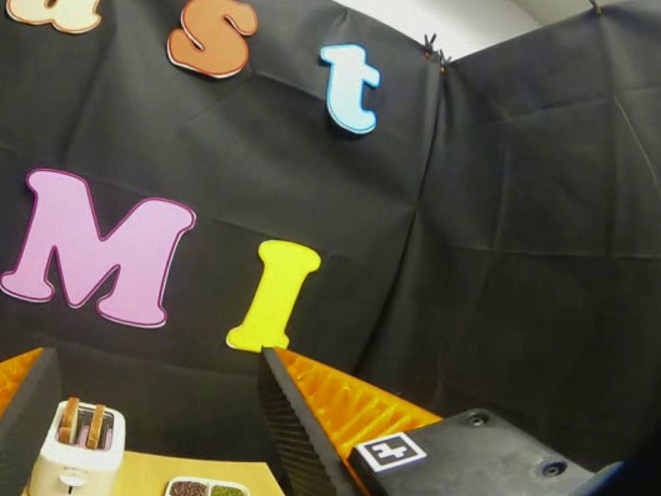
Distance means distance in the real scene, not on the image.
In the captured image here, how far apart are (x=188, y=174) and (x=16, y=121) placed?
1.238 feet

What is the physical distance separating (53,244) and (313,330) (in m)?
0.61

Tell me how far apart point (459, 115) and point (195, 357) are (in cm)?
101.0

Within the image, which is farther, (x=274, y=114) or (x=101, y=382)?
(x=274, y=114)

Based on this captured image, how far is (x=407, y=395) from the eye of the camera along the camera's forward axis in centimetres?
98.1

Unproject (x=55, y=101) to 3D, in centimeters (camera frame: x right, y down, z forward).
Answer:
(-52.3, -32.8, 61.8)

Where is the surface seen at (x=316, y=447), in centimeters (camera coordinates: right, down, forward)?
(0.2, 5.7, 9.3)

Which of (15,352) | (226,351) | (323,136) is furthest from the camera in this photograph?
(323,136)

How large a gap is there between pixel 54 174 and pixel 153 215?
8.60 inches

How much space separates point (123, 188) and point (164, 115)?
0.638 feet

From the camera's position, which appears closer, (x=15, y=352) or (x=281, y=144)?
(x=15, y=352)

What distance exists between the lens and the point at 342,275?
3.197 feet

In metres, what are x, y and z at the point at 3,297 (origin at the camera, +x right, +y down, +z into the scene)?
(-0.603, 0.139, 0.597)

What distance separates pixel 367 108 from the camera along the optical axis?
1.00 meters

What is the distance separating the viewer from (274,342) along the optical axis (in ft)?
2.94

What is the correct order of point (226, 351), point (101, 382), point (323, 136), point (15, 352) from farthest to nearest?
point (323, 136) > point (226, 351) > point (101, 382) > point (15, 352)

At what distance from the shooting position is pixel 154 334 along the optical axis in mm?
756

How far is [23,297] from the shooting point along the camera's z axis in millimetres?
618

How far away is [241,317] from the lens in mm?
849

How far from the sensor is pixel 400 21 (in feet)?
3.89

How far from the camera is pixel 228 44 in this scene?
2.624ft

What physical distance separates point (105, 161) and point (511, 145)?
98.5 cm
